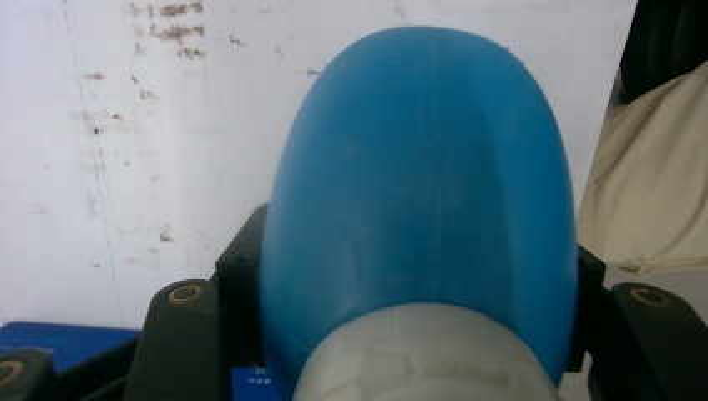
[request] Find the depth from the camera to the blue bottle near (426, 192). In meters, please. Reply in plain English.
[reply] From the lens, the blue bottle near (426, 192) is about 0.068m away.
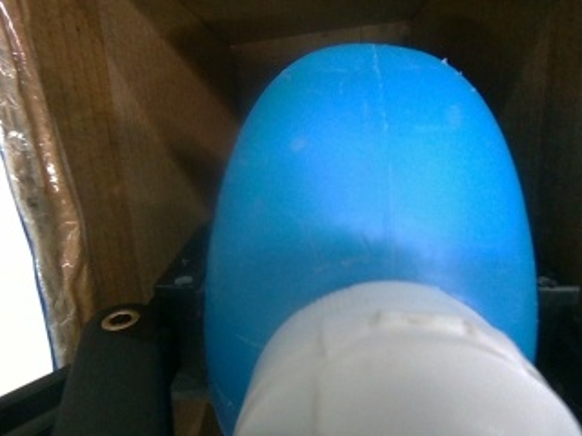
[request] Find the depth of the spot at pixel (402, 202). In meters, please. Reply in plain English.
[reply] From the lens, the spot at pixel (402, 202) is about 0.066m away.
